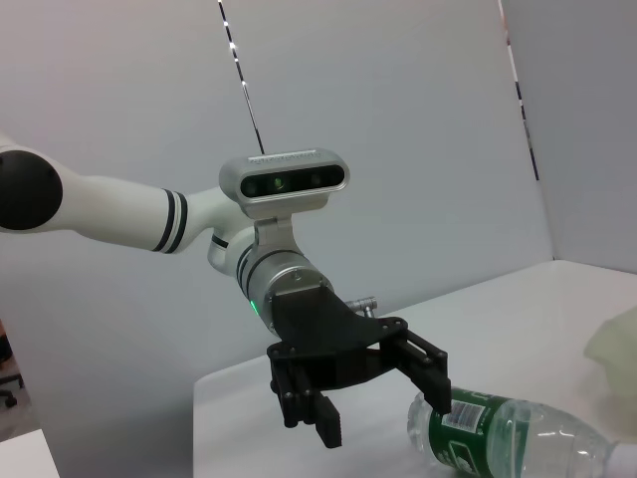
1. The spot at pixel (109, 90) or the spot at pixel (10, 424), which one's closer?
That would be the spot at pixel (109, 90).
2. the depth at the spot at pixel (575, 284) (cm)? A rough figure will do.
83 cm.
3. The spot at pixel (319, 248) and the spot at pixel (382, 327): which is further from the camera?
That would be the spot at pixel (319, 248).
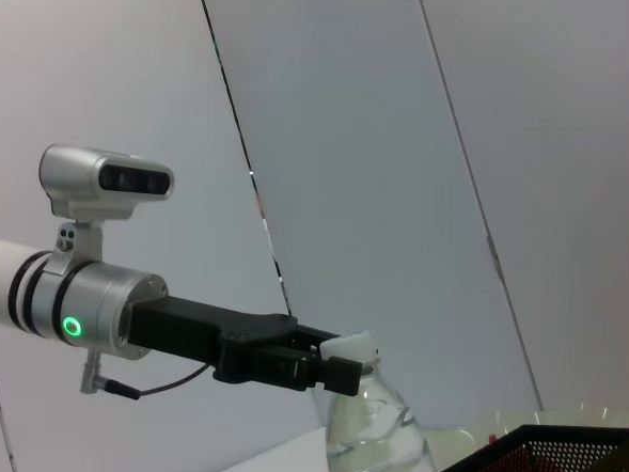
4. The spot at pixel (389, 175) or the spot at pixel (553, 230), which one's closer?
That would be the spot at pixel (553, 230).
5. the depth at the spot at pixel (502, 141) (cm)? A rough figure will do.
63 cm.
6. The spot at pixel (233, 403) and the spot at pixel (456, 66): which is further from the camera?
That would be the spot at pixel (233, 403).
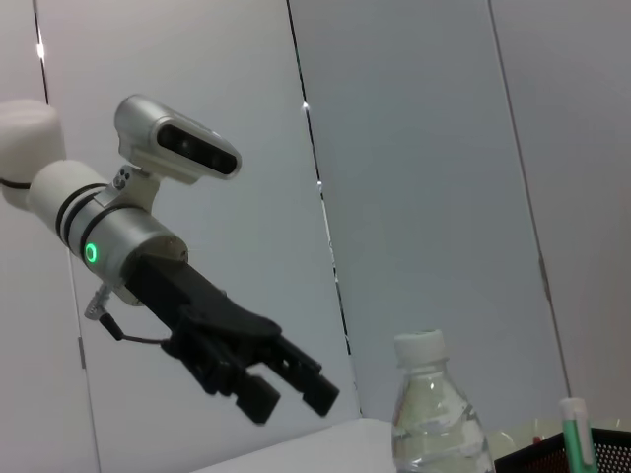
7. The spot at pixel (601, 168) or the spot at pixel (454, 368), which one's closer?
That would be the spot at pixel (601, 168).
8. the depth at the spot at pixel (380, 51) (cm)? A rough figure will do.
86 cm.
